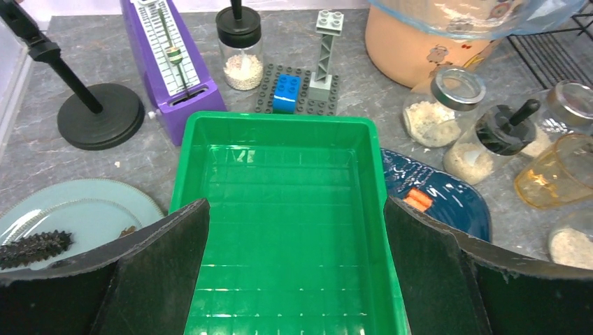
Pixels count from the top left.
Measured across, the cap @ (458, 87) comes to 66mm.
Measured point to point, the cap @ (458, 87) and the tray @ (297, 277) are 318mm apart.
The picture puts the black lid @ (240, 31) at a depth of 405mm.
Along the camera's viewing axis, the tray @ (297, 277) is 358mm out.
